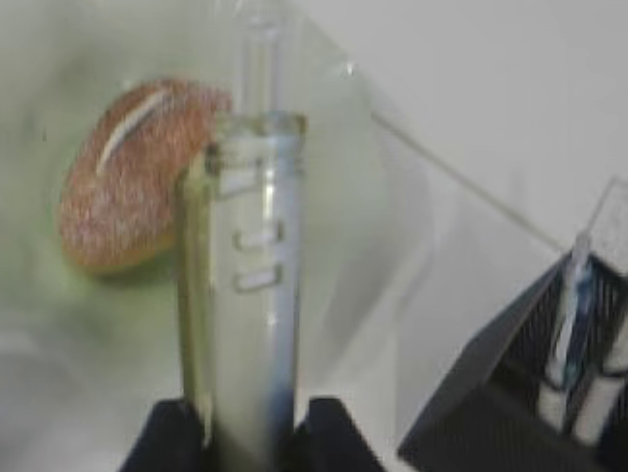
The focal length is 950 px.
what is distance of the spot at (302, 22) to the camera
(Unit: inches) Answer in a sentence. Measured from the camera, the spot at (302, 22) is 18.4 inches away.
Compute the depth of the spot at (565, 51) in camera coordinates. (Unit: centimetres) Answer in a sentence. The camera is separated from the spot at (565, 51) by 57.1 centimetres.
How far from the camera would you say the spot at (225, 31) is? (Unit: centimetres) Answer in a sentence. The distance from the camera to the spot at (225, 31) is 47.8 centimetres.
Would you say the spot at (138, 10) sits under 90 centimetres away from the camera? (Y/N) Y
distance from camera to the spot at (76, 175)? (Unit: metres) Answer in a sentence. The range from the camera to the spot at (76, 175) is 0.409 metres.
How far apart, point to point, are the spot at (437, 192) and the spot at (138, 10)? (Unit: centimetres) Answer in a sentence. The distance of the spot at (437, 192) from the spot at (138, 10) is about 18.2 centimetres.
